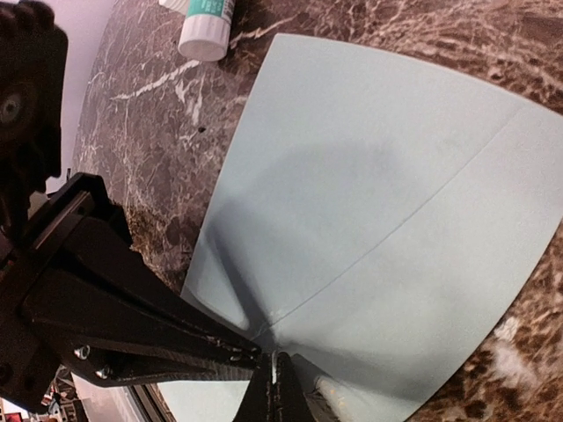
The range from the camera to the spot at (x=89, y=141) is 14.5 inches.
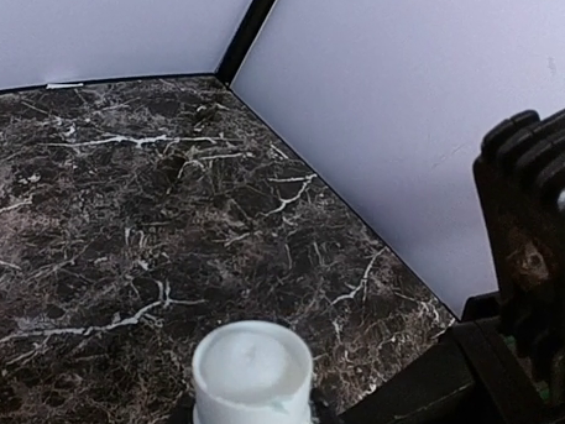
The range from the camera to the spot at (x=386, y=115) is 28.1 inches.
